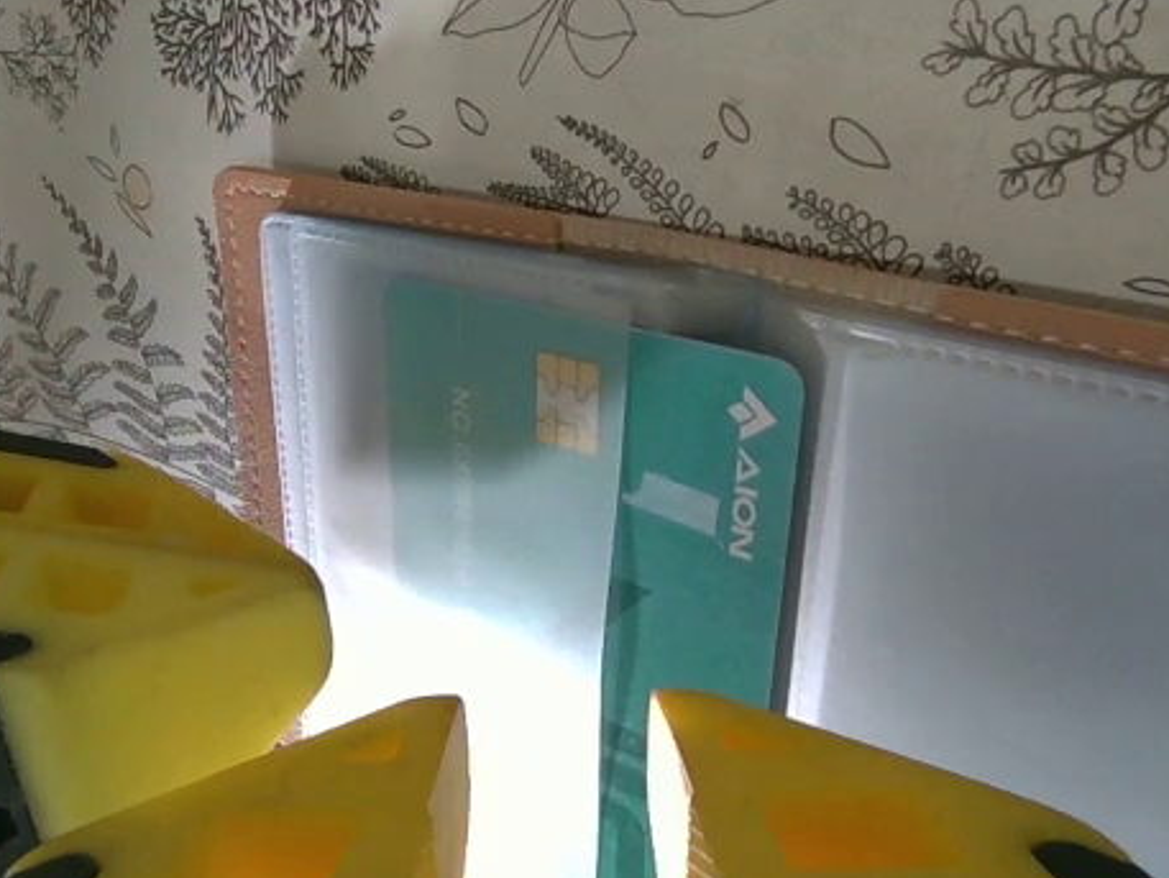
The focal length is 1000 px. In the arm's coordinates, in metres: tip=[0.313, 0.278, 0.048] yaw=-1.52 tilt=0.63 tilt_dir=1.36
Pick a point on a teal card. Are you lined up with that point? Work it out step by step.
Teal card: at (707, 592)
Going straight down, the gripper lands at: (702, 605)
Gap right in the picture ≈ 0.001 m
Gap up in the picture ≈ 0.002 m
Picture right, in the arm's axes = (cos(yaw), sin(yaw)) = (cos(-1.52), sin(-1.52)) = (0.051, -0.999)
Picture up, in the arm's axes = (-sin(yaw), cos(yaw)) = (0.999, 0.051)
Move = gap right * picture right + gap up * picture up = 0.001 * (0.051, -0.999) + 0.002 * (0.999, 0.051) = (0.002, -0.001) m
New position = tip + move = (0.313, 0.278) + (0.002, -0.001) = (0.315, 0.277) m
Length of the move = sqrt(0.002^2 + (-0.001)^2) = 0.002 m
Lined up (within 0.02 m)? 0.002 < 0.02, so yes
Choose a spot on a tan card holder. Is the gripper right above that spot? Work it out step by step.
Tan card holder: at (1055, 592)
Going straight down, the gripper lands at: (702, 605)
Gap right in the picture ≈ 0.036 m
Gap up in the picture ≈ 0.009 m
Picture right, in the arm's axes = (cos(yaw), sin(yaw)) = (cos(-1.52), sin(-1.52)) = (0.051, -0.999)
Picture up, in the arm's axes = (-sin(yaw), cos(yaw)) = (0.999, 0.051)
Move = gap right * picture right + gap up * picture up = 0.036 * (0.051, -0.999) + 0.009 * (0.999, 0.051) = (0.011, -0.036) m
New position = tip + move = (0.313, 0.278) + (0.011, -0.036) = (0.324, 0.242) m
Length of the move = sqrt(0.011^2 + (-0.036)^2) = 0.038 m
Lined up (within 0.02 m)? 0.038 >= 0.02, so no
